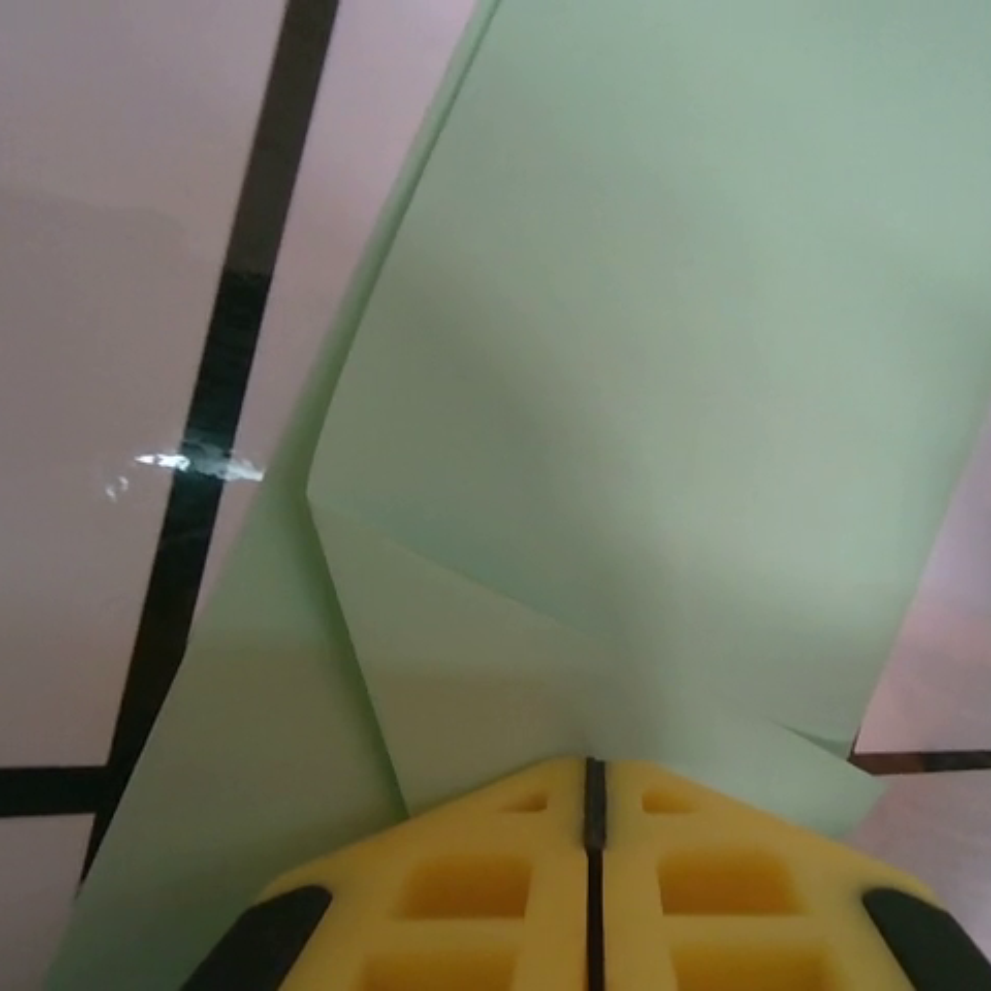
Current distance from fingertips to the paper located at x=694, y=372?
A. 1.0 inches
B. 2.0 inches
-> B
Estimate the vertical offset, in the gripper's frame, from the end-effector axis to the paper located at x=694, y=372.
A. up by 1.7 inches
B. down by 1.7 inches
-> A
